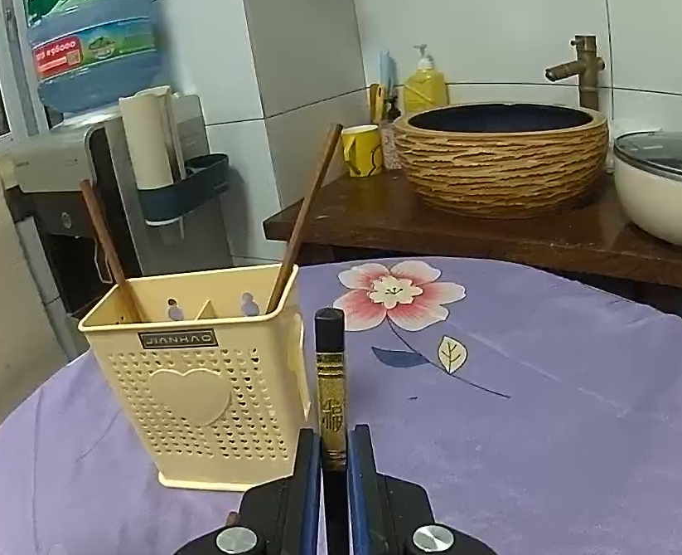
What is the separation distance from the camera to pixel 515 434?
0.369m

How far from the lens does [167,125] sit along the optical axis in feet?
2.604

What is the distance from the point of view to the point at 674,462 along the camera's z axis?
29.4 centimetres

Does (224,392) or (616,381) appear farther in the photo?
(616,381)

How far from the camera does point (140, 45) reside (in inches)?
33.51

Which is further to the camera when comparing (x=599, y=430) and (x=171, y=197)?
(x=171, y=197)

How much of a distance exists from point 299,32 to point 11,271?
2.640ft

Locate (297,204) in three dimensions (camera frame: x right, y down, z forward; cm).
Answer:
(-8.5, -14.4, 99.8)

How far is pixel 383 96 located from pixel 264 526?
1.154 m

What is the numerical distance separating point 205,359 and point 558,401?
0.934 ft

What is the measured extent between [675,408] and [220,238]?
3.065 feet

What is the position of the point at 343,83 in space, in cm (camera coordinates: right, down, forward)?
(0.6, -44.9, 112.1)

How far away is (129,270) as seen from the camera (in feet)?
2.897

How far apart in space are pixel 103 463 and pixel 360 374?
25.3 cm

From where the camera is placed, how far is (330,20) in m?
1.050

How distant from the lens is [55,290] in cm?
105.6

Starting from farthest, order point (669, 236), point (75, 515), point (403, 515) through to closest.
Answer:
point (669, 236) > point (75, 515) > point (403, 515)

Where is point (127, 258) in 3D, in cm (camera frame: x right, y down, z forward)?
(-38.9, -3.9, 87.2)

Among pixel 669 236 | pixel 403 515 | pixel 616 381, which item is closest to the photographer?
pixel 403 515

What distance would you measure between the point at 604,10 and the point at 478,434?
3.083ft

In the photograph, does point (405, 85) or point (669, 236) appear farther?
point (405, 85)

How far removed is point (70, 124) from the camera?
0.864 metres

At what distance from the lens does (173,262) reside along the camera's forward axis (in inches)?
38.21
